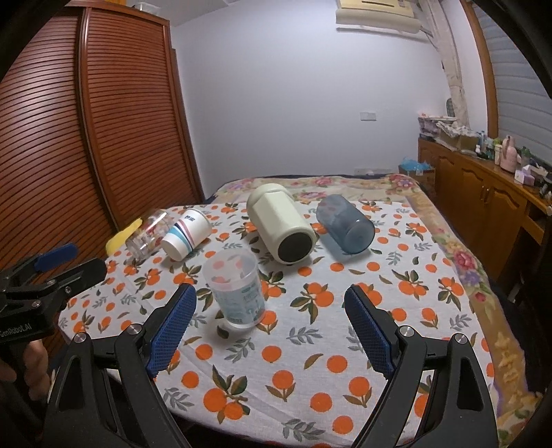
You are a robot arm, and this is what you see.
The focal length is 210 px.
camera-to-blue cup at (346, 224) distance: 0.30 m
the spot at pixel (389, 190) depth (from camera): 1.14 m
the spot at pixel (337, 153) distance from viewpoint: 2.05 m
more distant of the spot at pixel (176, 161) / the spot at pixel (302, 119): The spot at pixel (302, 119)
larger camera distance the spot at pixel (374, 353) or the spot at pixel (309, 135): The spot at pixel (309, 135)
